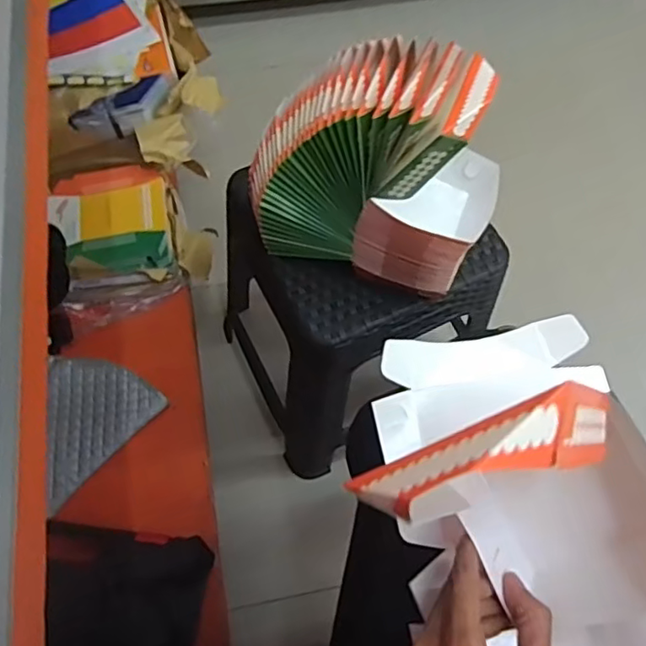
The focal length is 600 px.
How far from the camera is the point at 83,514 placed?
32.16 inches

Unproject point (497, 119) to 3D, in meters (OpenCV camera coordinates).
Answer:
(0.533, -0.620, 1.813)

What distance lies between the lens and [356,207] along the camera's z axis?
22.90 inches

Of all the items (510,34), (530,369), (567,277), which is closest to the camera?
(530,369)

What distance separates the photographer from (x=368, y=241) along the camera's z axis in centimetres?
61.1

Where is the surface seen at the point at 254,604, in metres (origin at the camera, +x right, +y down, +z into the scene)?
(-0.110, 0.449, 0.950)

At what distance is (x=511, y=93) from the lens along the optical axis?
176.8 centimetres

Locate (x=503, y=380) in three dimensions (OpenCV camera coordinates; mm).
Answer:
(132, 42, 437)

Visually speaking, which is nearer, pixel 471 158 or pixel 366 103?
pixel 366 103

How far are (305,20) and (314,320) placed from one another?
112.6 cm

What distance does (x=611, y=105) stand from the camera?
5.707 feet

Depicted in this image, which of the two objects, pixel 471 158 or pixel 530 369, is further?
pixel 471 158

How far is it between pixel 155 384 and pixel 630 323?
62.68 inches

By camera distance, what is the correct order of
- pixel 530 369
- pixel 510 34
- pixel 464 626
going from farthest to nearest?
pixel 510 34
pixel 530 369
pixel 464 626

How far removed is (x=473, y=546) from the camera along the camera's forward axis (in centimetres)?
35.2

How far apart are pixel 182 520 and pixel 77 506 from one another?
0.474 ft

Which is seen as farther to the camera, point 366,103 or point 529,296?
point 529,296

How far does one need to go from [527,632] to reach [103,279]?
0.774 meters

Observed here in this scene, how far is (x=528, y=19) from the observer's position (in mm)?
1644

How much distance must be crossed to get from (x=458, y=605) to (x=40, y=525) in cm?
21.3

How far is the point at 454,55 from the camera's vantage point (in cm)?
48.7

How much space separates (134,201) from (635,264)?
1.576 m

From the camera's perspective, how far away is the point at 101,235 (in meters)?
0.908
